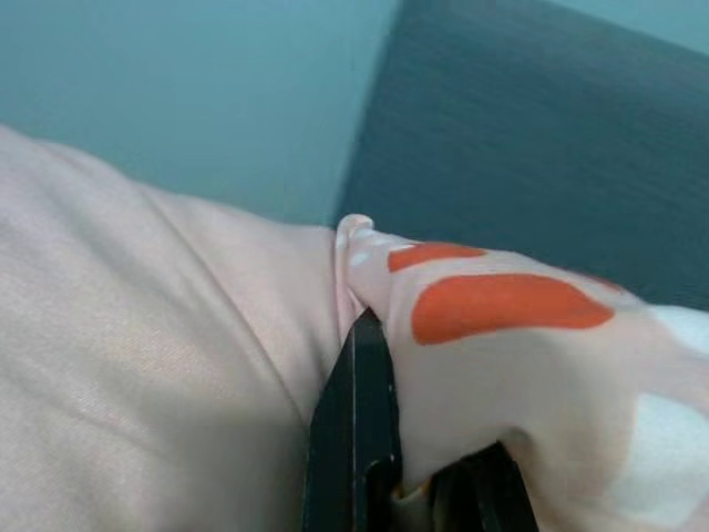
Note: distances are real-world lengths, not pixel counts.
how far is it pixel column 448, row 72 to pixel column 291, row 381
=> 0.220 meters
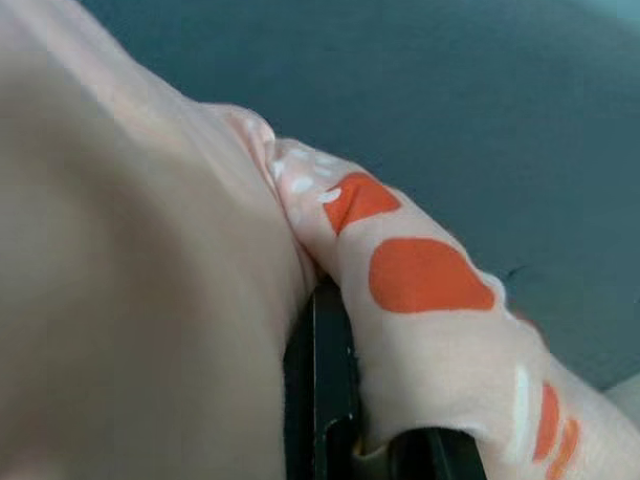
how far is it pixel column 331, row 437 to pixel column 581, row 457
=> 0.046 meters
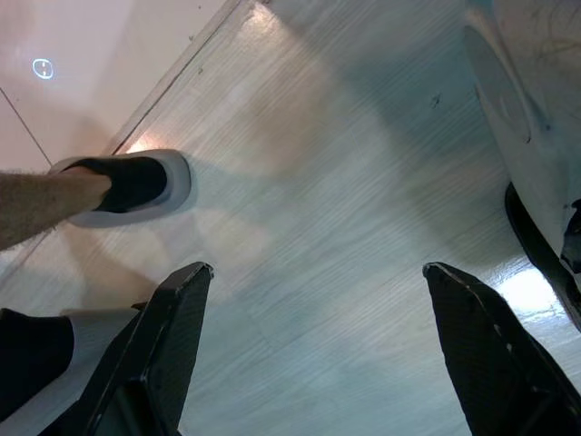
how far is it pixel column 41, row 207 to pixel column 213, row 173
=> 0.209 meters
